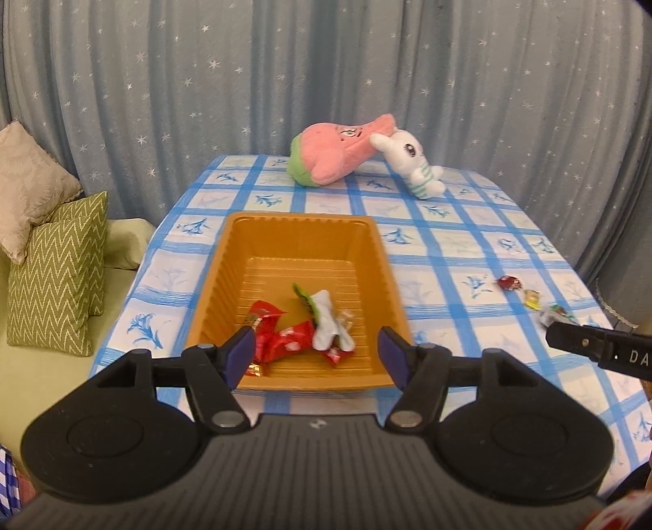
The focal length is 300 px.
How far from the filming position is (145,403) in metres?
0.06

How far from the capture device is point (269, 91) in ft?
2.44

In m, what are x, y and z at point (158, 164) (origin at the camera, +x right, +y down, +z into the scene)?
(-0.504, -0.297, 0.838)

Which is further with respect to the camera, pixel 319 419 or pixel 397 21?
pixel 397 21

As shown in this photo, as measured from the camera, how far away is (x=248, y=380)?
237 millimetres

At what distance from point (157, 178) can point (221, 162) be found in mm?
279

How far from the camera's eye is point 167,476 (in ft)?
0.13

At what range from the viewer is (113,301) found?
77.8cm

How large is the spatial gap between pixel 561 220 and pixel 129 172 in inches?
67.07

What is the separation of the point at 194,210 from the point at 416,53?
697 mm

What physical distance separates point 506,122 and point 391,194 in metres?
0.55

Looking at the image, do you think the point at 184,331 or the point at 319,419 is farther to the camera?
the point at 184,331

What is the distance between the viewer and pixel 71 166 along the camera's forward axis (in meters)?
0.81

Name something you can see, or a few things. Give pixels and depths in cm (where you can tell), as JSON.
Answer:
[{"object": "beige pillow", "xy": [29, 184]}, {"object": "pink plush", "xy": [338, 151], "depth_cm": 58.9}, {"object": "orange plastic tray", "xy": [302, 218], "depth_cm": 43.7}, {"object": "white rabbit plush", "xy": [412, 163], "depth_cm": 58.1}]

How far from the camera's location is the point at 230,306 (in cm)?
35.2

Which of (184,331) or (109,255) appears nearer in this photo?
(184,331)

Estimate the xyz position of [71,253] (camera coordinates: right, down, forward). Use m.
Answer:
(-0.653, -0.011, 0.613)

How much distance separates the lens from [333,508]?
37mm
